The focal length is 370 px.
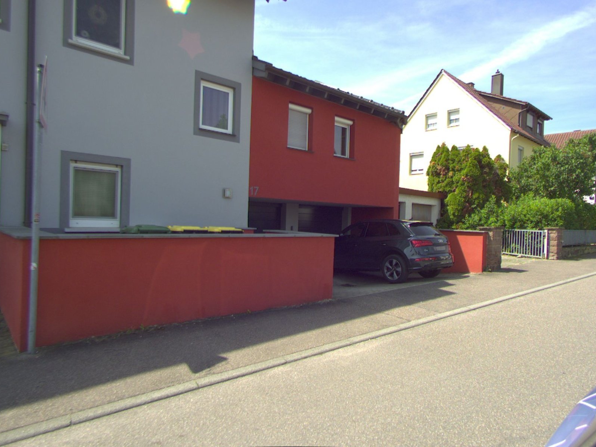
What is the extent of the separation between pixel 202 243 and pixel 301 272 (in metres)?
1.86

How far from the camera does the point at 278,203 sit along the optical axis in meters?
12.1

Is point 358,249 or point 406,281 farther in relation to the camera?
point 358,249

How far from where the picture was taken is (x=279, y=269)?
237 inches

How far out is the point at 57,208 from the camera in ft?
21.0

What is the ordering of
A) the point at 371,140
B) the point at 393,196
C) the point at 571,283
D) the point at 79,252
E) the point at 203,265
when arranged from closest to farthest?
1. the point at 79,252
2. the point at 203,265
3. the point at 571,283
4. the point at 371,140
5. the point at 393,196

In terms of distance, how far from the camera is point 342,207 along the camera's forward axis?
1412 centimetres

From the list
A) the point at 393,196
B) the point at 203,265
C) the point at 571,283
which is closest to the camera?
the point at 203,265

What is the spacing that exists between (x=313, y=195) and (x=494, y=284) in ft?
16.2

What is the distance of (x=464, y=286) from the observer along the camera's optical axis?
8385 millimetres

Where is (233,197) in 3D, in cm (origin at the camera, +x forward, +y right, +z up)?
(871, -152, 60)

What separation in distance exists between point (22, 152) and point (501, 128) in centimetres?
2282

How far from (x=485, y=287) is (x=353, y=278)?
4014mm

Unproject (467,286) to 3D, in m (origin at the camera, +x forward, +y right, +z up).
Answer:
(8.37, 3.80, -1.36)

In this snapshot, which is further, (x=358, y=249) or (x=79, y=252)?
(x=358, y=249)

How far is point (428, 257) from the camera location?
918 cm

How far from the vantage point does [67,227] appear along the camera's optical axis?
6.49 meters

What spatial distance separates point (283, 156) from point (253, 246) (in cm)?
445

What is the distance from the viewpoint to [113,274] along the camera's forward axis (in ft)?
14.6

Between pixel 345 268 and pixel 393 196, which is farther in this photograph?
pixel 393 196

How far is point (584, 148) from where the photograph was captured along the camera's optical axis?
16.6 m

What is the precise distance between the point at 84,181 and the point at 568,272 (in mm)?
12624

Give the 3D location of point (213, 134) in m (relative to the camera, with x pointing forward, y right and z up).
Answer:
(8.29, -1.91, 1.93)
